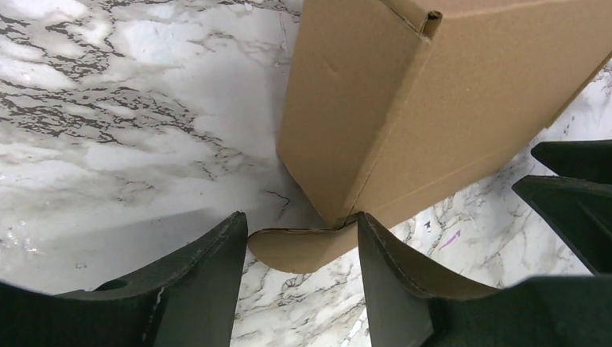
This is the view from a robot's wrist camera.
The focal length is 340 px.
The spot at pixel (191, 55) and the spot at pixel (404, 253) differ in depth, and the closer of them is the spot at pixel (404, 253).
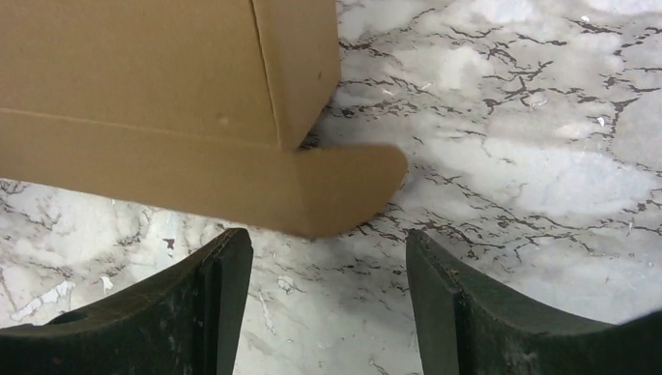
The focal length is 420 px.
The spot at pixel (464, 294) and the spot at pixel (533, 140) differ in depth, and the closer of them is the spot at pixel (464, 294).
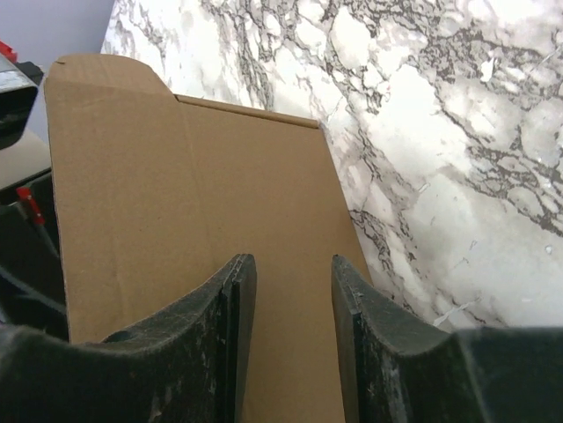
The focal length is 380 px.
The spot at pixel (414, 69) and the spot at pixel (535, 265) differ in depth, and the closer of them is the spot at pixel (535, 265).
